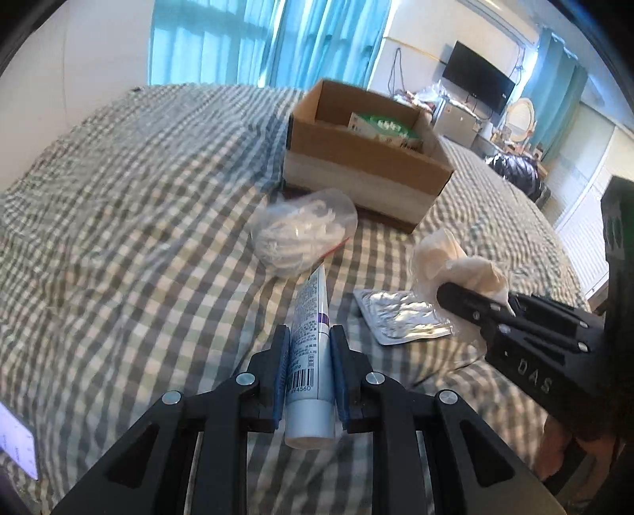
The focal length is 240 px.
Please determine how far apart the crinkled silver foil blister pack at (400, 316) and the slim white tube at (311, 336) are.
116 mm
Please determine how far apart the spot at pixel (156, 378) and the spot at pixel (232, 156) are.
267 mm
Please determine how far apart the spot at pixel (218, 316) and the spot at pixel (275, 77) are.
2322 mm
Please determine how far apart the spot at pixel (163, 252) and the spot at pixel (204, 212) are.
58 mm
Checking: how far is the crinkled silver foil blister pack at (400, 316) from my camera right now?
194 mm
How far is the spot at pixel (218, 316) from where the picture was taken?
161 mm
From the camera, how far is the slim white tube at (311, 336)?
108 mm
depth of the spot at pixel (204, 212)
213 mm
